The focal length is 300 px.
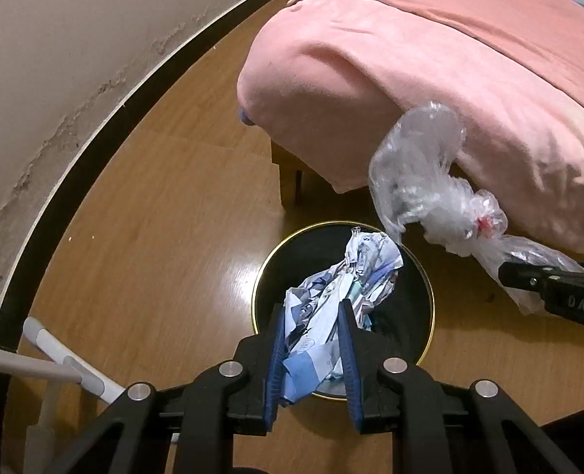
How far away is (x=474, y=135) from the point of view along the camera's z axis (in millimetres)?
283

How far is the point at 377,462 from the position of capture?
1.536ft

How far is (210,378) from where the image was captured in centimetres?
7.1

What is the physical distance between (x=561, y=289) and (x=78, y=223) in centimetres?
95.4

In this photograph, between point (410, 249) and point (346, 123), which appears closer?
point (346, 123)

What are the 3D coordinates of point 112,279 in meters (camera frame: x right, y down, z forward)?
(-0.437, 0.102, 0.632)

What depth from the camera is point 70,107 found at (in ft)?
1.939

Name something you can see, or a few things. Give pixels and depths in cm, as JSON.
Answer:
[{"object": "wooden floor", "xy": [151, 233], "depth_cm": 68.8}, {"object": "pink-blanketed bed", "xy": [479, 47], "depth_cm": 40.9}]

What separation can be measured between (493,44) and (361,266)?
64.1 centimetres

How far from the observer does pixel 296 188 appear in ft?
2.221

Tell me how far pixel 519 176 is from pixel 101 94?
100.0 centimetres

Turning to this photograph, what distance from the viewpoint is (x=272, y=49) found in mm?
304

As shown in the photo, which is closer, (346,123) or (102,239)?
(346,123)

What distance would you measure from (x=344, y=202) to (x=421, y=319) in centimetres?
40.1

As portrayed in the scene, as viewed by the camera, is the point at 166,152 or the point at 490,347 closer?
the point at 490,347

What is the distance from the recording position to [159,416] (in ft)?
0.199

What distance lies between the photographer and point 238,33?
116.3 centimetres

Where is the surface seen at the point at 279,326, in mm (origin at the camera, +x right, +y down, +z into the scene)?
(-5, 32, 104)
